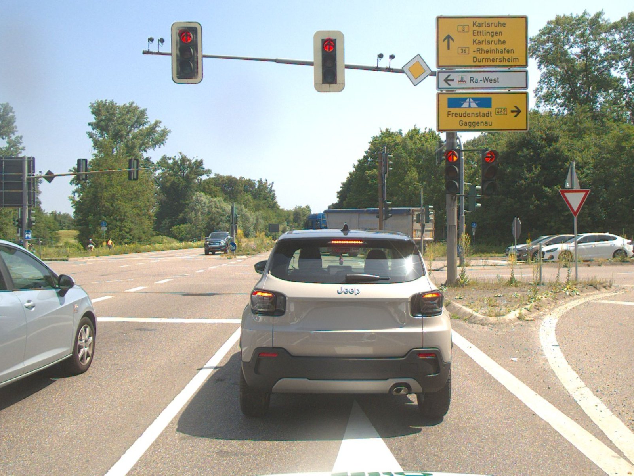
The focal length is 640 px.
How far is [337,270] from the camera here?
7.35 metres

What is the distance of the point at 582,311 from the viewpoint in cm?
1251

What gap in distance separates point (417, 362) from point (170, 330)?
20.2 feet

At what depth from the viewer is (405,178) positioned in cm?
6856

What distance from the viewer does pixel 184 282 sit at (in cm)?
1993

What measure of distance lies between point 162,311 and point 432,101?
865cm

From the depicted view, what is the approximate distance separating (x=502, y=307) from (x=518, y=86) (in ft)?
23.2

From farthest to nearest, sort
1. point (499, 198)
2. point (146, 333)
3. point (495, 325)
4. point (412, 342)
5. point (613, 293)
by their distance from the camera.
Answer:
1. point (499, 198)
2. point (613, 293)
3. point (495, 325)
4. point (146, 333)
5. point (412, 342)

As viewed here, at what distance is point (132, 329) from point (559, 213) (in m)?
48.9

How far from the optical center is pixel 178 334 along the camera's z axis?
970 centimetres

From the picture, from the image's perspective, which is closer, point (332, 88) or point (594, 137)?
point (332, 88)

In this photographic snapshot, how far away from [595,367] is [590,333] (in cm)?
264

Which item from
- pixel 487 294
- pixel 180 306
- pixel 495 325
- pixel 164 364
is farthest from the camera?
pixel 487 294

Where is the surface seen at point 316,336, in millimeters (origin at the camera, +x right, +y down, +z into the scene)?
(-1, 710, 4876)

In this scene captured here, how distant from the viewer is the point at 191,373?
7152 mm

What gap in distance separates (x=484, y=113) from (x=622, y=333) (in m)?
8.02

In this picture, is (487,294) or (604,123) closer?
(487,294)

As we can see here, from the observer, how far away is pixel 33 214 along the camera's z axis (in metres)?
42.0

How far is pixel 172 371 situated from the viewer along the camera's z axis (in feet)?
23.7

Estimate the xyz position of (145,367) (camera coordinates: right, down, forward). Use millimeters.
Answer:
(-1920, 1383, 7281)

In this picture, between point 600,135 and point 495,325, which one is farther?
point 600,135

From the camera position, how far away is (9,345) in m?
5.36

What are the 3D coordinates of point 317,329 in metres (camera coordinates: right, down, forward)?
(0.01, 0.67, 4.95)
